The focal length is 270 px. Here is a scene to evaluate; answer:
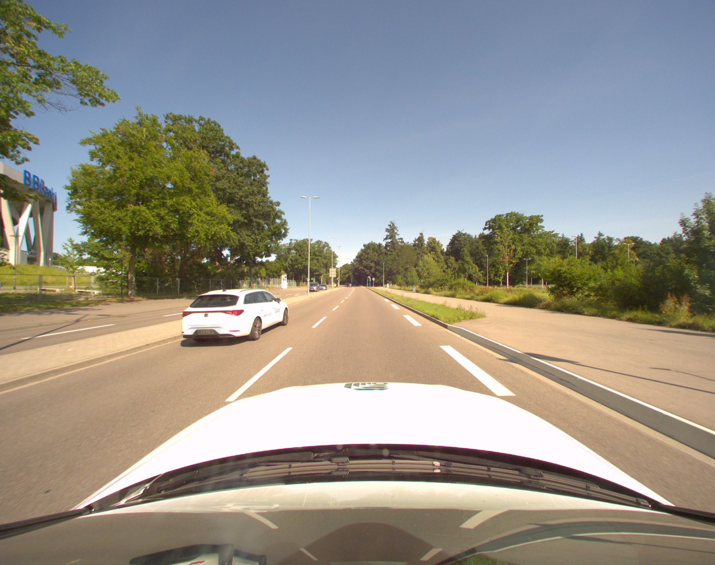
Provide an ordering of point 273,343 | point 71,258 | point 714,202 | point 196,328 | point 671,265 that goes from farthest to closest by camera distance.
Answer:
point 71,258 > point 671,265 > point 714,202 > point 273,343 > point 196,328

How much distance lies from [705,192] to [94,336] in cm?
2192

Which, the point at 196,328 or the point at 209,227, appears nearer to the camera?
the point at 196,328

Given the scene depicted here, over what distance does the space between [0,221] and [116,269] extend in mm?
69734

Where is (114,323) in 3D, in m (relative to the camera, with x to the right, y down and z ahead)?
(-11.29, 1.93, 12.20)

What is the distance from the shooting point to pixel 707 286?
9.07 metres

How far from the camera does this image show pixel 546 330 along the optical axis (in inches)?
292

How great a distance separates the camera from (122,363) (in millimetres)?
5462

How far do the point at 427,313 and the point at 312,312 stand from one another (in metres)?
6.36

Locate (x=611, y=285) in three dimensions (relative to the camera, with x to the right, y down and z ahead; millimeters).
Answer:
(12030, 199, 12905)

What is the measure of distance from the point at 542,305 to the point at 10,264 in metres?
40.0

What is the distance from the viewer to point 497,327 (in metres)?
7.86

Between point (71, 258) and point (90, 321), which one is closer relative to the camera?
point (90, 321)

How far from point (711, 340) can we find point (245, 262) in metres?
65.9

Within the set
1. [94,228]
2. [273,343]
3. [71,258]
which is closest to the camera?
[273,343]

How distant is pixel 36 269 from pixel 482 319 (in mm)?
80349

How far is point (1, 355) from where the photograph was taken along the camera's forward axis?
257 inches

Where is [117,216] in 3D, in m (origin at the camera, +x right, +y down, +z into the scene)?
(-17.87, -4.66, 19.55)

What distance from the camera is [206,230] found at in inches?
905

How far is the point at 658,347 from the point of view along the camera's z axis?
546 centimetres

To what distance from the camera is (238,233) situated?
103ft

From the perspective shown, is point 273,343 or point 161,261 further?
point 161,261

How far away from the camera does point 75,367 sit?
16.9ft
